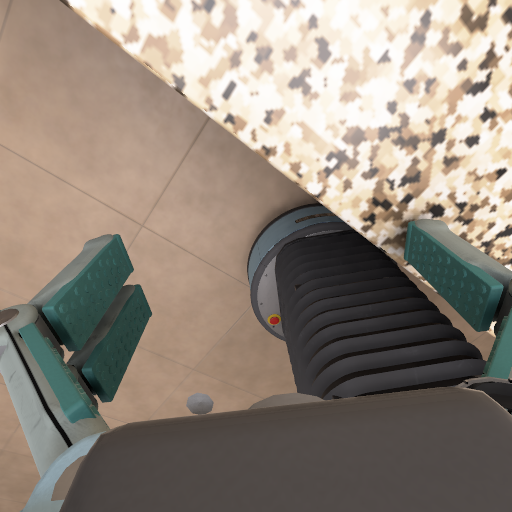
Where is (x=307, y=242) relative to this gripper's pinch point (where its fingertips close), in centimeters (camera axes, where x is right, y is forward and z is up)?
(14.4, 72.4, 4.0)

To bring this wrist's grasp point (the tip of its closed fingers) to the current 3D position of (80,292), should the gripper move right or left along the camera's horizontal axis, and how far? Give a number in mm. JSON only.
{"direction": "left", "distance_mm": 62}

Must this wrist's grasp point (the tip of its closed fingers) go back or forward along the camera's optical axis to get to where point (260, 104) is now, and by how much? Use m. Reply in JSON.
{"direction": "back", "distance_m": 0.030}

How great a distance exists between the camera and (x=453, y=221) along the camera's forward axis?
5.15 inches

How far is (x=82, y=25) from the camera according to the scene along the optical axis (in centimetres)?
79.0

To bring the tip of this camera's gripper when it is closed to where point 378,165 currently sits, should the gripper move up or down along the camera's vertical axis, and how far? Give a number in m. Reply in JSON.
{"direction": "up", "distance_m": 0.037}

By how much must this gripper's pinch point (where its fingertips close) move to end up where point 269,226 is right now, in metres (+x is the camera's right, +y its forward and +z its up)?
(0.041, 0.892, 0.103)

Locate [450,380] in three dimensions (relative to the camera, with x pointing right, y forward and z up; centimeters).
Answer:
(28.9, 43.8, -18.5)

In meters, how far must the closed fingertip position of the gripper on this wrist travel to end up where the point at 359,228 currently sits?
0.042

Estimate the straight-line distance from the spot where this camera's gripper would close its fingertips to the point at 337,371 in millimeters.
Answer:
421

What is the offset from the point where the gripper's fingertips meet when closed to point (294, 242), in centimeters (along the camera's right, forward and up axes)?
(10.8, 73.6, 4.1)

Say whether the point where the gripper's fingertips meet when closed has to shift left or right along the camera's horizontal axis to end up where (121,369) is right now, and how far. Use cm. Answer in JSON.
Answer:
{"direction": "left", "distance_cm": 5.7}

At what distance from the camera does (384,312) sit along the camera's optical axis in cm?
58.0

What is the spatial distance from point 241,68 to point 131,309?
10.2 cm

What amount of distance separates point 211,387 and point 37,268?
965mm

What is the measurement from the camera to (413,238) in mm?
121

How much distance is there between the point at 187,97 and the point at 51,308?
3.09 inches

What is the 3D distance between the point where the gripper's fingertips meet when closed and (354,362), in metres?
0.421

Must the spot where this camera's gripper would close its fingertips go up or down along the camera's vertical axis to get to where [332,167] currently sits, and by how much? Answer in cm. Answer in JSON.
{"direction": "up", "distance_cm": 3.5}

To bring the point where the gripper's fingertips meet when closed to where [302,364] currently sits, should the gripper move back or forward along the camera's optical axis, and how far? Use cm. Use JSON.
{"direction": "forward", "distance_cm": 46.0}
